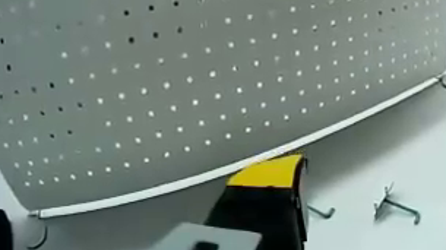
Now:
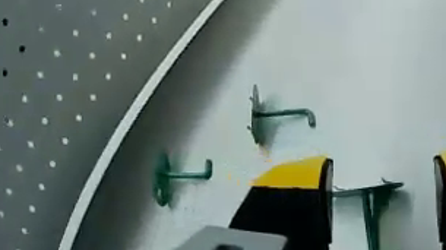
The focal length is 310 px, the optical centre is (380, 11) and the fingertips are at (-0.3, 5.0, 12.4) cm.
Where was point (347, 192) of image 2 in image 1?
out of view
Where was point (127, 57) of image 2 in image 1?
[306, 112]
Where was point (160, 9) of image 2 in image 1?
[345, 92]
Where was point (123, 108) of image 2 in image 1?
[280, 142]
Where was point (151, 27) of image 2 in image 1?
[334, 101]
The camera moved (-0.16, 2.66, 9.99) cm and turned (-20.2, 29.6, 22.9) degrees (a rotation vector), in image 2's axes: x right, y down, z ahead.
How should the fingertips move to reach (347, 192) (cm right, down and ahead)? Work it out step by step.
In image 1: out of view, so can't triangulate
Estimated depth ≈ 14.3 cm
Right of the camera ≈ -1.8 cm
Down from the camera ≈ 9.5 cm
Offset = (right, down, depth) - fingertips = (-1.8, 9.5, 14.3) - (-0.3, 5.0, 12.4) = (-1.5, 4.5, 1.9) cm
Would the fingertips close on that exact spot? no
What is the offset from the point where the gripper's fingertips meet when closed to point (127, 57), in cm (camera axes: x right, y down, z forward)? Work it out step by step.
In image 1: (306, 112)
Lens distortion: too large to triangulate
Estimated depth ≈ 21.4 cm
Right of the camera ≈ -23.4 cm
Down from the camera ≈ 4.3 cm
Offset = (right, down, depth) - fingertips = (-23.4, 4.3, 21.4) - (-0.3, 5.0, 12.4) = (-23.1, -0.7, 9.0) cm
Would the fingertips close on that exact spot? no
